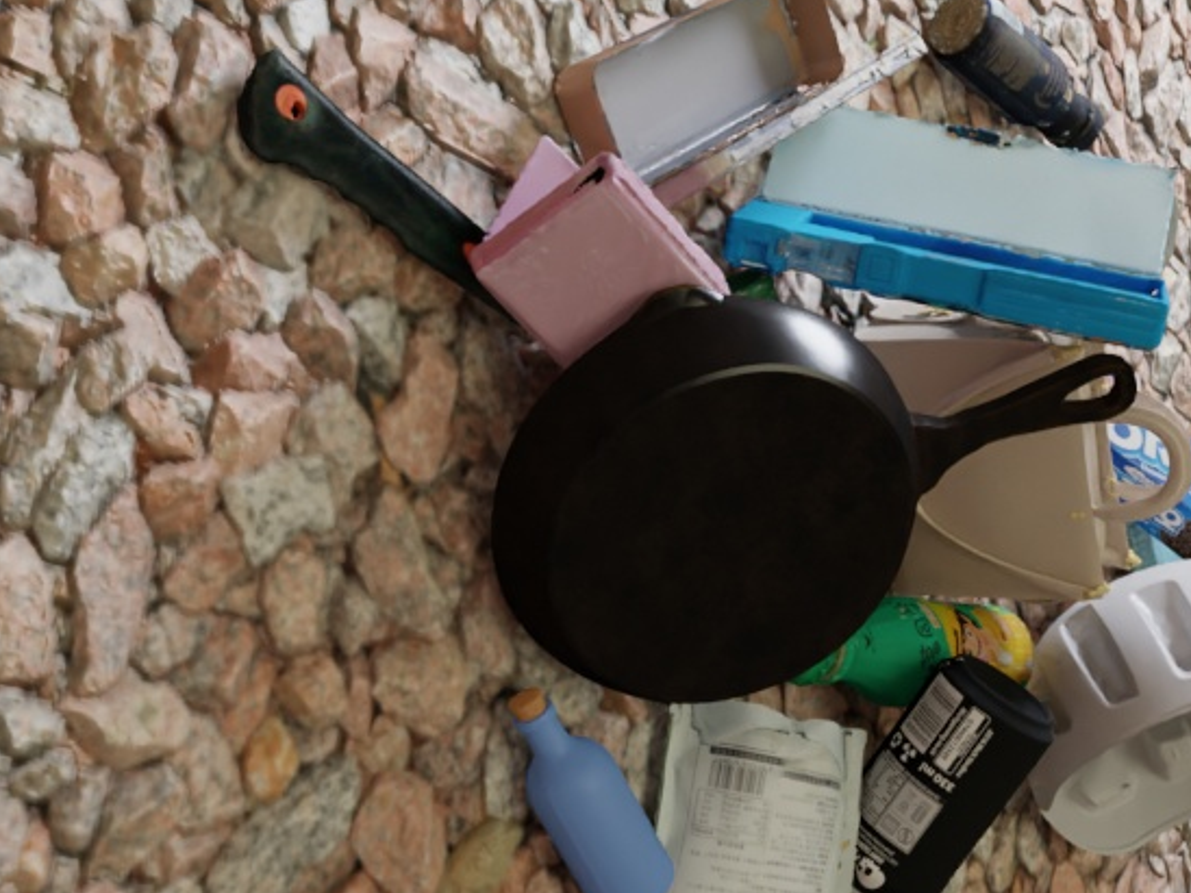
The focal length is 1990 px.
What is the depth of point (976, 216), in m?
1.115
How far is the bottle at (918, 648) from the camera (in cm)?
120.9
